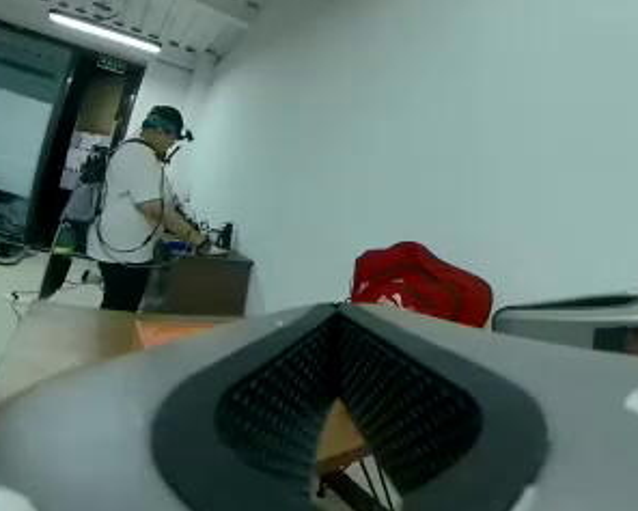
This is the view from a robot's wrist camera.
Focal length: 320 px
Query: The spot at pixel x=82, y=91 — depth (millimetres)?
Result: 3117
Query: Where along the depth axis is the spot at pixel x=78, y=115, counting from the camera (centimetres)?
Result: 318.4
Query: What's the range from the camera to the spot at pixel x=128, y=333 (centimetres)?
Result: 70.5
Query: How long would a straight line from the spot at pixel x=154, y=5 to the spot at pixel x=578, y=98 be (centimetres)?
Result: 356.9
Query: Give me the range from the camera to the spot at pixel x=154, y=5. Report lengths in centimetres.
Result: 237.4
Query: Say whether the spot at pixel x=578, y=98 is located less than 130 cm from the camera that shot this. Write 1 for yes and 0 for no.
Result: 1
